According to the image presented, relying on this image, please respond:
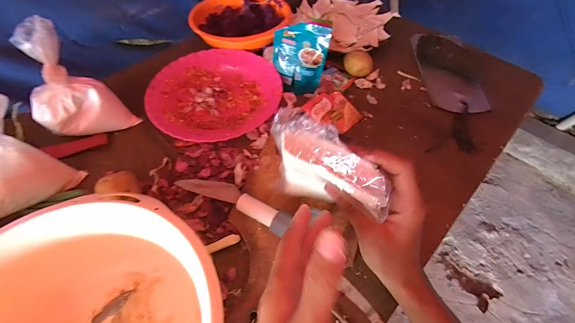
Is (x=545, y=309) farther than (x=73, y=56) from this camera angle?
Yes

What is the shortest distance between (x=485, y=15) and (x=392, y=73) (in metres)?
0.996

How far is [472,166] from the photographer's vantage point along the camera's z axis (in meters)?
0.424

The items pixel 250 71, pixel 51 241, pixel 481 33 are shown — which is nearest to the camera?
pixel 51 241

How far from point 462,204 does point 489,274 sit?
0.941 m

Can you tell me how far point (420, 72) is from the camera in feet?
1.783

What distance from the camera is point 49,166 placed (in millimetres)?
362

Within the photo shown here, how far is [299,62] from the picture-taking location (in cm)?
46.7

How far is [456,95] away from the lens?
51.0 cm

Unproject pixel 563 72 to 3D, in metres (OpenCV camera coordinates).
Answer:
(1.078, -0.347, 1.092)

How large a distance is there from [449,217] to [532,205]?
1.251m

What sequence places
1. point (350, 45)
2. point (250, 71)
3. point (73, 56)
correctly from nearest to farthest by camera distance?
point (250, 71), point (350, 45), point (73, 56)

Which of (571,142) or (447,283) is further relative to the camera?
(571,142)

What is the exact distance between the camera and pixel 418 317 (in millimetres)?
273

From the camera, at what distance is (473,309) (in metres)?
0.990

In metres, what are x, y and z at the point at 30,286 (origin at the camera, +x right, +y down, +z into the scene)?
(-0.259, 0.126, 0.282)

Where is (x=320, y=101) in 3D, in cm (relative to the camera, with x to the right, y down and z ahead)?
(5.6, -10.0, 46.9)

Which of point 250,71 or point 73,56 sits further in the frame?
point 73,56

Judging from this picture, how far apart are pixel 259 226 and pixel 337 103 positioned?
0.249 meters

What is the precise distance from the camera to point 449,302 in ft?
3.287

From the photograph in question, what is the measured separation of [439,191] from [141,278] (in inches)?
16.11

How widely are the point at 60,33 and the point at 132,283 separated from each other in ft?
1.970

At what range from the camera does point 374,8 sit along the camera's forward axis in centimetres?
63.8
